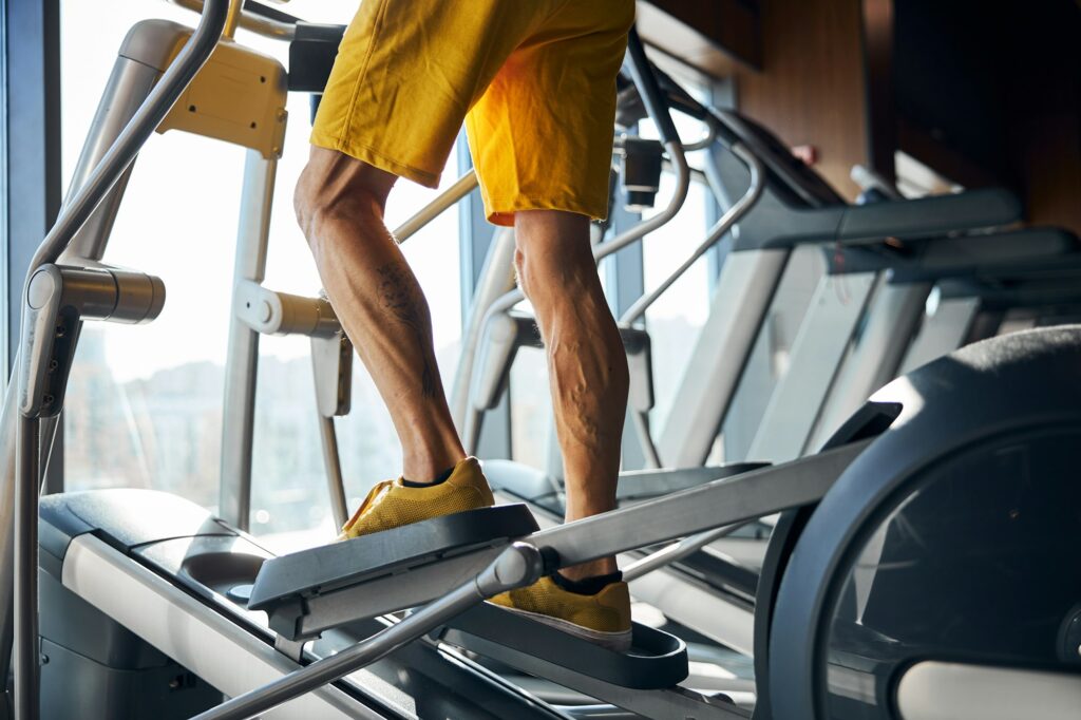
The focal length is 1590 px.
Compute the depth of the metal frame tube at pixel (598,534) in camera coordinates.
Seen from the camera, the metal frame tube at pixel (598,534) lies at a depth of 67.5 inches.

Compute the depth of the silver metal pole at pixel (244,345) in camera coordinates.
Seen from the camera, the silver metal pole at pixel (244,345) lies at a depth of 93.9 inches.

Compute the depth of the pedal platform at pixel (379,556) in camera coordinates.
Seen from the camera, the pedal platform at pixel (379,556) lies at a depth of 71.3 inches.

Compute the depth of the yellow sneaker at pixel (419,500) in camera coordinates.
Seen from the camera, the yellow sneaker at pixel (419,500) lies at a depth of 73.3 inches.

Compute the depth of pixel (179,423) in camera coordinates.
Seen from the camera, pixel (179,423) lies at a depth of 128.8 inches.

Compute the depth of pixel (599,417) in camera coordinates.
Seen from the camera, pixel (599,417) lies at a depth of 78.4 inches.

